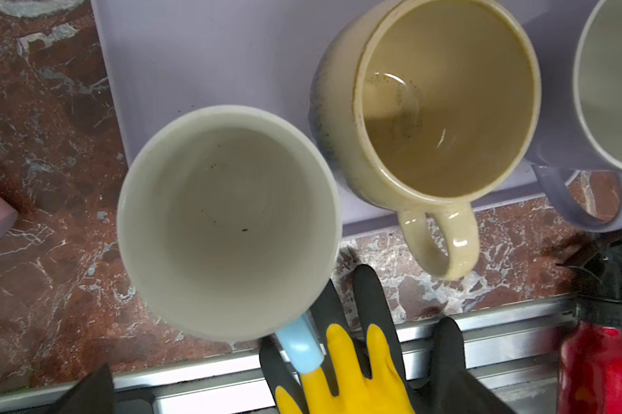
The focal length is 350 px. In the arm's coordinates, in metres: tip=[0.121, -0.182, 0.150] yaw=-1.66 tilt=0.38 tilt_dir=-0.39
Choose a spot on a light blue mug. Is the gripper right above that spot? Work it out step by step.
Light blue mug: pixel (229, 220)
Spot straight below the gripper: (263, 326)
Error right in the picture: about -0.013 m
Error up in the picture: about 0.021 m
Picture right, in the arm's axes = (cos(yaw), sin(yaw)) = (cos(-1.66), sin(-1.66)) = (-0.089, -0.996)
Picture up, in the arm's axes = (-sin(yaw), cos(yaw)) = (0.996, -0.089)
Move = error right * picture right + error up * picture up = -0.013 * (-0.089, -0.996) + 0.021 * (0.996, -0.089) = (0.022, 0.011) m
New position = tip + move = (0.121, -0.182) + (0.022, 0.011) = (0.143, -0.171) m
Distance to move = sqrt(0.022^2 + 0.011^2) = 0.025 m
Lined up (within 0.02 m)? 0.025 >= 0.02, so no
